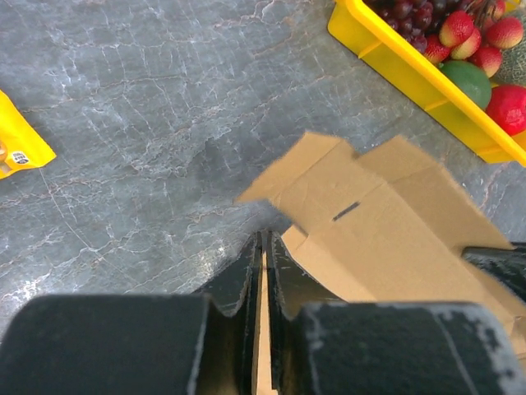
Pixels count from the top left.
1. Of two statements, 'the orange snack wrapper at (16, 136) is left of the centre' and 'the orange snack wrapper at (16, 136) is right of the centre', which is false, the first or the second?
The second
2. On which side of the orange snack wrapper at (16, 136), right or left as the camera sees it, should a brace go so it doesn't tip when the gripper pulls it sideways?
Right
